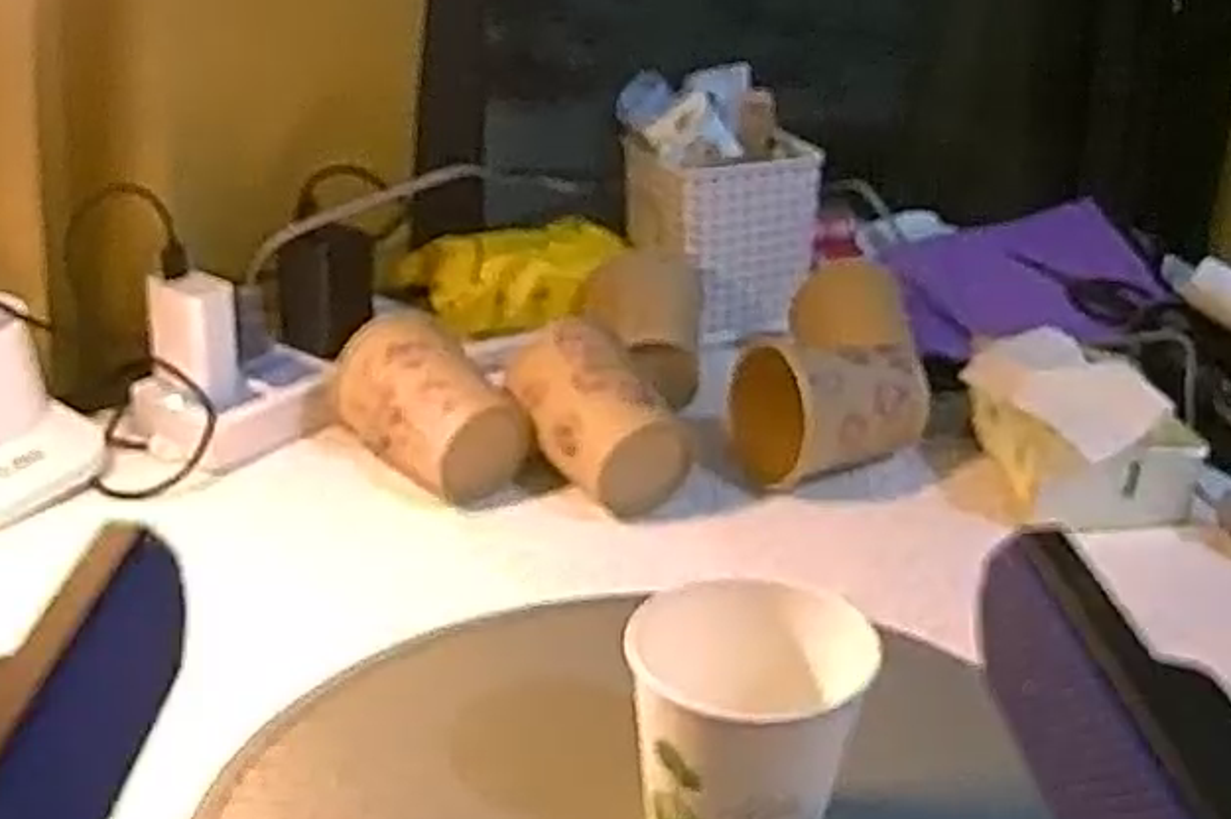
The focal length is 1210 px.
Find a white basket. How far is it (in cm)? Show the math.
Position in the image: (751, 215)
Edge pixels: (633, 241), (814, 236)
Size in the image = √((814 − 633)² + (241 − 236)²) = 181 px
Physical size ≈ 11.2 cm
Distance = focal length × physical size ÷ size in the image = 1210 × 11.2 ÷ 181 = 74.9 cm
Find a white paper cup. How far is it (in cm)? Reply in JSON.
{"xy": [751, 678], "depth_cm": 35.5}
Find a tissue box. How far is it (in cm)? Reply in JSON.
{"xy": [1090, 447], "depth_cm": 50.5}
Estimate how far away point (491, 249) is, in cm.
69.7
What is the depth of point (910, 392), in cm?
57.5
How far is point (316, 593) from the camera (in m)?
0.48
